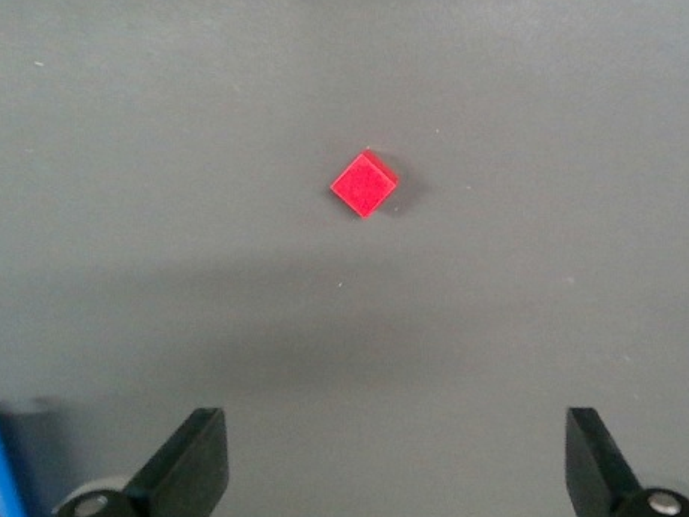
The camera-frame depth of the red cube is 0.44 m.
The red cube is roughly 0.04 m across.
